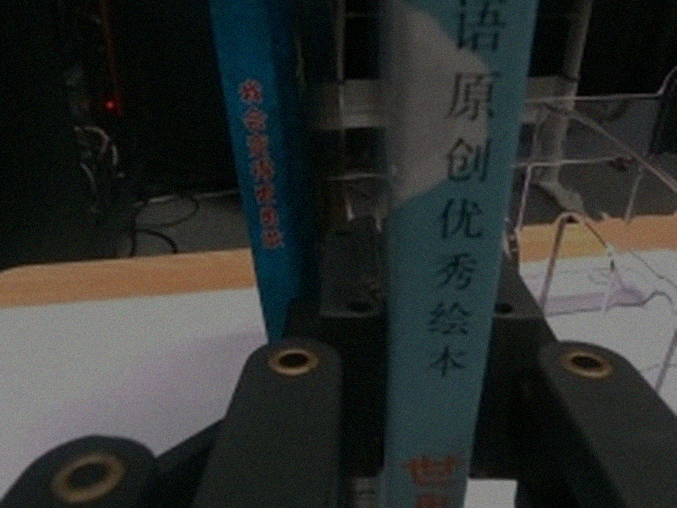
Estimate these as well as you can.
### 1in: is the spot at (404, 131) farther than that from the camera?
Yep

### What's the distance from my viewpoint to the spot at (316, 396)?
About 2.8in

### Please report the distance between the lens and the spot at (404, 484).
About 3.3in

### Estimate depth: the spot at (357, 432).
About 3.4in

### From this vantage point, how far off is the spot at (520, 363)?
About 3.3in

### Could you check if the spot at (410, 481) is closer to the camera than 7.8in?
Yep

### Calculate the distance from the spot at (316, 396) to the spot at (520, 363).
About 1.2in

